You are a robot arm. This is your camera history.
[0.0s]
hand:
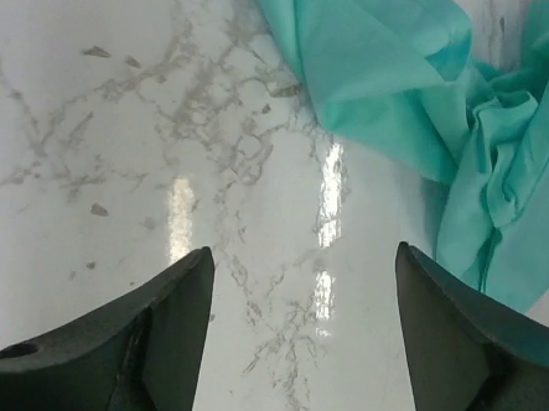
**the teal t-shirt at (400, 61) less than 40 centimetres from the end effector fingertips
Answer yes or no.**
Yes

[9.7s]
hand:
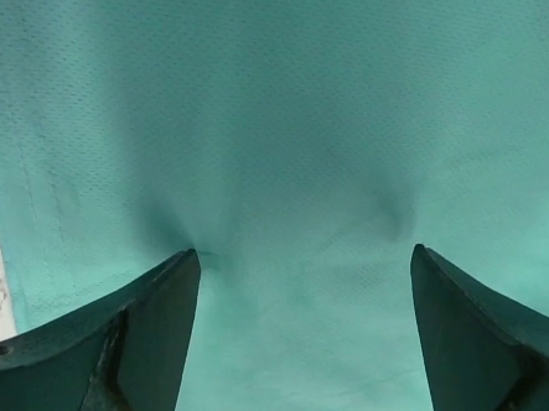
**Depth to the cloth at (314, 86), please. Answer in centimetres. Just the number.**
12.4

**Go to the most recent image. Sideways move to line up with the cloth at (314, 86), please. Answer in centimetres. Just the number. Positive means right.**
0.3

